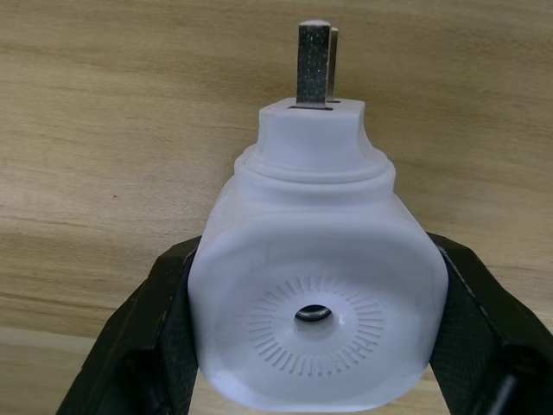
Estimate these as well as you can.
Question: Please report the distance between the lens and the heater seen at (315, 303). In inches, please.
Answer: Estimated at 2.8 inches.

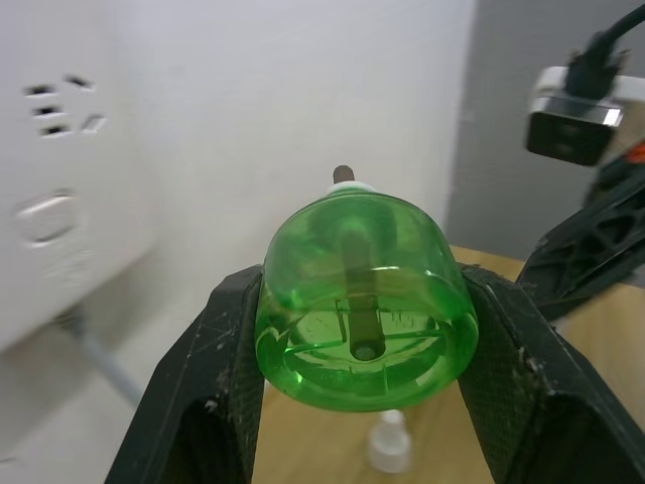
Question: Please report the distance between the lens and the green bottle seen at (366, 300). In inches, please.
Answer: Estimated at 2.8 inches.

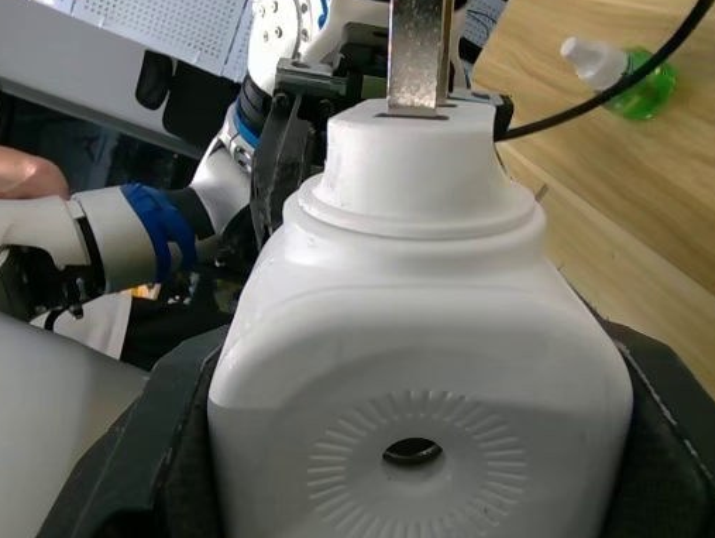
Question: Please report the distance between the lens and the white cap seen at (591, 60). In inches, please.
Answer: Estimated at 14.3 inches.

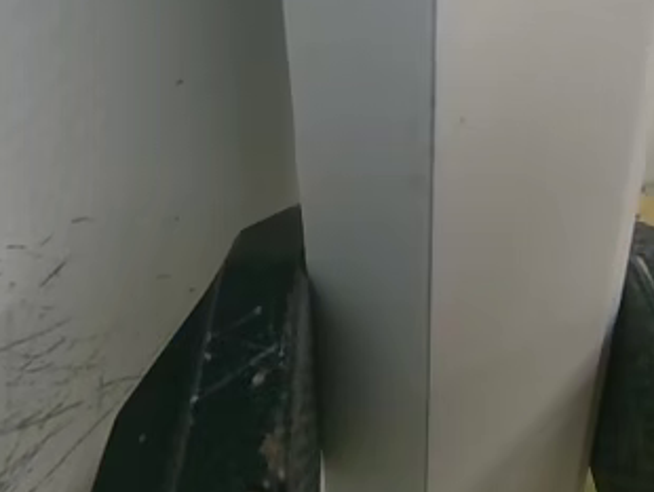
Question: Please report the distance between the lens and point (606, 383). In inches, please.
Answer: Estimated at 3.0 inches.

